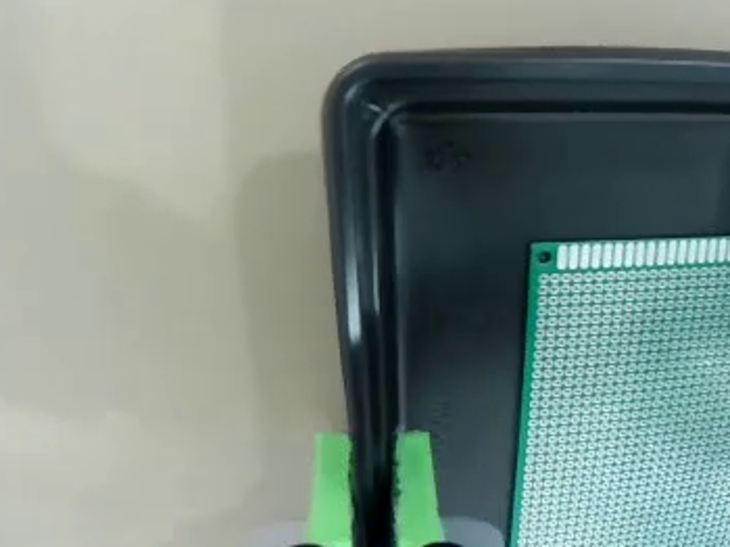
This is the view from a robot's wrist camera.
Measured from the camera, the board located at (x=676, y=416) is 172 millimeters away.
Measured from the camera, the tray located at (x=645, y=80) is 113 millimeters away.
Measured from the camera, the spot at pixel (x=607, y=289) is 159 millimeters away.
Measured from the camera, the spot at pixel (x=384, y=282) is 145 millimeters away.
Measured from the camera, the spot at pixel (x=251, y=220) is 152 millimeters away.
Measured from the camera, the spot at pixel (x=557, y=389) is 167 millimeters away.
